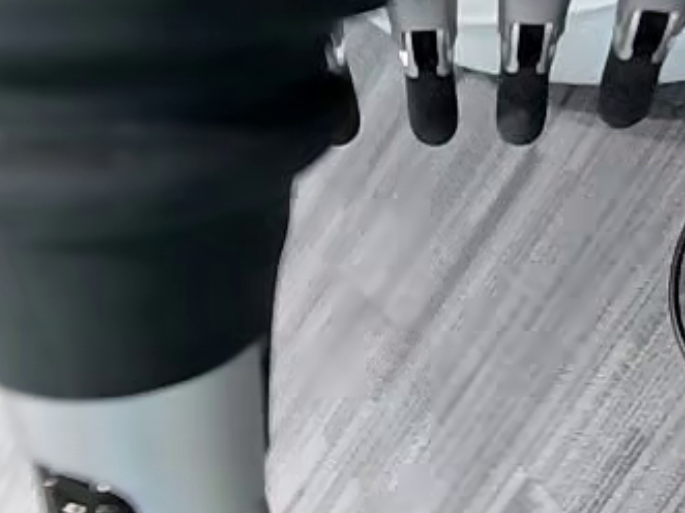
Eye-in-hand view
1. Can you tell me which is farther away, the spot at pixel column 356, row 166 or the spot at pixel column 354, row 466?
spot at pixel column 356, row 166
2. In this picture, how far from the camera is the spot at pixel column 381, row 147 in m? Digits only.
1.070
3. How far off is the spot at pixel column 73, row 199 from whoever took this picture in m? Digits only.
0.051
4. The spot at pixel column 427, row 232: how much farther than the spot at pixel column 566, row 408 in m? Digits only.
0.229
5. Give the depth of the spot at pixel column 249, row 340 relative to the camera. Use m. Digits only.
0.069
